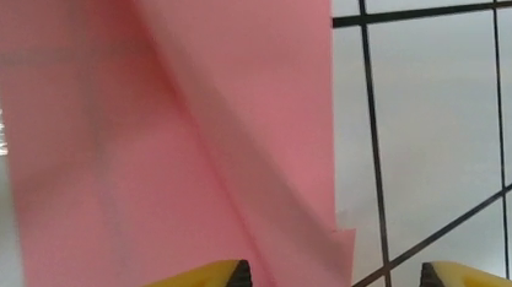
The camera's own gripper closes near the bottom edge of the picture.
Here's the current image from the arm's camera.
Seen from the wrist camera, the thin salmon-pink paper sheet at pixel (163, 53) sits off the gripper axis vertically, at one inch up.
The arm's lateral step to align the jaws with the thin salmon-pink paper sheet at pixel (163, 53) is two inches left.
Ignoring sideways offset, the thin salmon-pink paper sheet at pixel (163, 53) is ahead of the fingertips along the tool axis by two inches.
